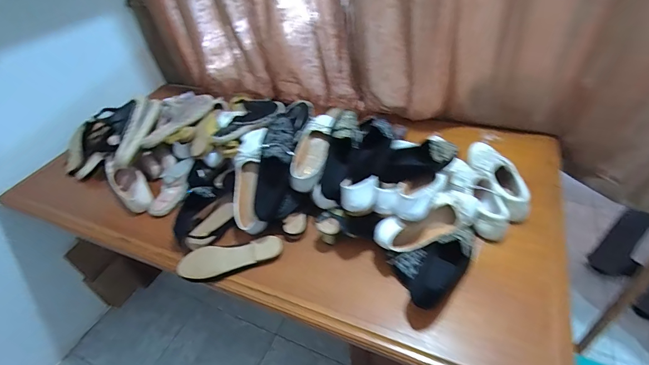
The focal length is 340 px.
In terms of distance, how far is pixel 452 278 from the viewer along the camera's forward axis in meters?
0.67

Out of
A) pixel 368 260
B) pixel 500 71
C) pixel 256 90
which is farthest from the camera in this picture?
pixel 256 90

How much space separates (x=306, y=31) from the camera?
42.64 inches

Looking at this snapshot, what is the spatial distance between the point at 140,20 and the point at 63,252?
1018 millimetres

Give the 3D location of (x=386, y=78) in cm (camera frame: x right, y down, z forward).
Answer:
(19.0, -32.0, 105.5)

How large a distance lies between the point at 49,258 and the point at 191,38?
1.06 meters

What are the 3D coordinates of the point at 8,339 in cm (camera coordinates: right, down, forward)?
(-133.7, 66.6, 145.0)

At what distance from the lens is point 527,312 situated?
644 millimetres

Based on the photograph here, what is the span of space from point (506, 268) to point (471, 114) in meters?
0.55

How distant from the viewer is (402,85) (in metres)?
1.06

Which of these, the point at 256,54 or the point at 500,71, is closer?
the point at 500,71

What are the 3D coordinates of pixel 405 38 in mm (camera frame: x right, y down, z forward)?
(225, -401, 953)

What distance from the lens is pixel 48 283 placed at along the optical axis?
4.760 feet

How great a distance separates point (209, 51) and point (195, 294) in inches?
43.16

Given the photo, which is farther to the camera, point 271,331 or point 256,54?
point 271,331

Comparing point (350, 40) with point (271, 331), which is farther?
point (271, 331)

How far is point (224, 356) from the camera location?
1403 mm

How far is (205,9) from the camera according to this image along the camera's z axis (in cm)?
121.5

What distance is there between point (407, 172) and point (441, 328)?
322mm

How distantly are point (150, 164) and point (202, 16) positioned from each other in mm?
605

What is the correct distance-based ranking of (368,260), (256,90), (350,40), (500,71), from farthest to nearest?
1. (256,90)
2. (350,40)
3. (500,71)
4. (368,260)

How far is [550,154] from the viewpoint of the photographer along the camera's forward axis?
3.247ft

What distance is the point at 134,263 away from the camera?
1.61 meters
